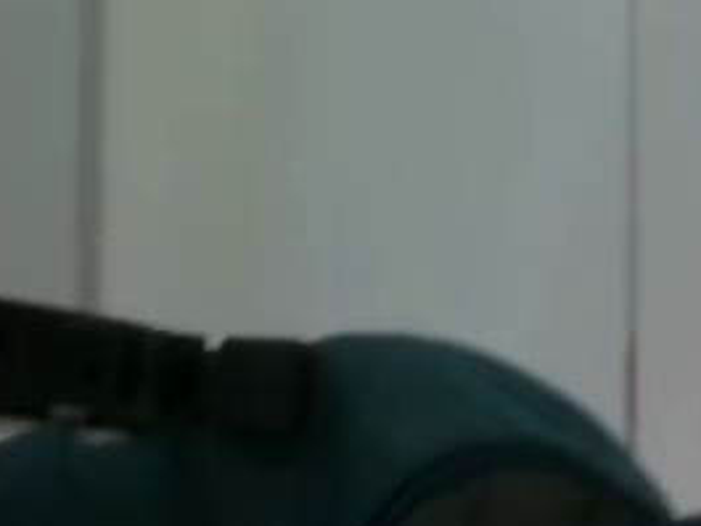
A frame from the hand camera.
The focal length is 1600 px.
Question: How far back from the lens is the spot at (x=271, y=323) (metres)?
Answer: Roughly 1.067 metres.

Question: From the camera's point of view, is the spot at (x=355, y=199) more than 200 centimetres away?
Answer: Nope.

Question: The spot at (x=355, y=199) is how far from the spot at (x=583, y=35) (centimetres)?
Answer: Roughly 24.0 centimetres.

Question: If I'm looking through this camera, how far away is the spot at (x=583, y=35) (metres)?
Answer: Roughly 0.738 metres.

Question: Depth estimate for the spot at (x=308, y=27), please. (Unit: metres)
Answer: Roughly 0.986 metres.

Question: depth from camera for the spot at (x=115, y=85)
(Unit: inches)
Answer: Roughly 52.7 inches.

